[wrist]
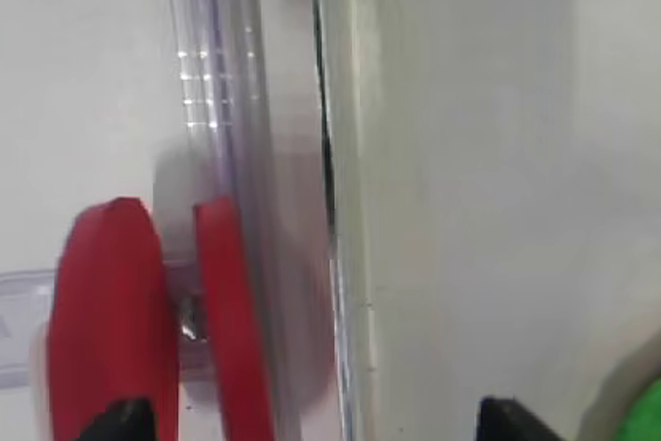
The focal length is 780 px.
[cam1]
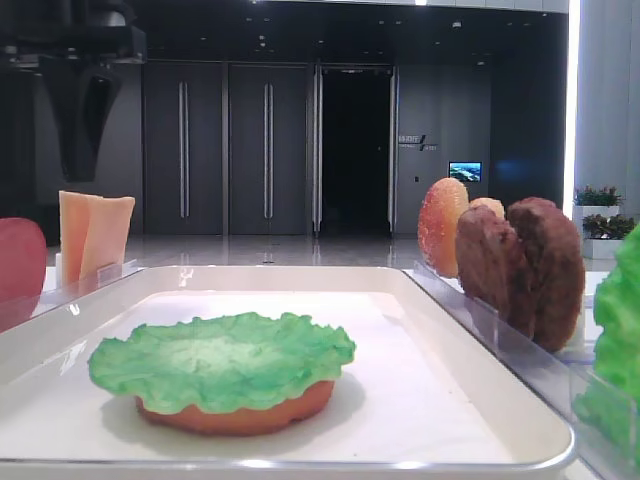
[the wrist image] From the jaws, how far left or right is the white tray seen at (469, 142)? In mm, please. right 43
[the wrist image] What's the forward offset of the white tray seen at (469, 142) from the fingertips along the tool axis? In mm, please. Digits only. 104
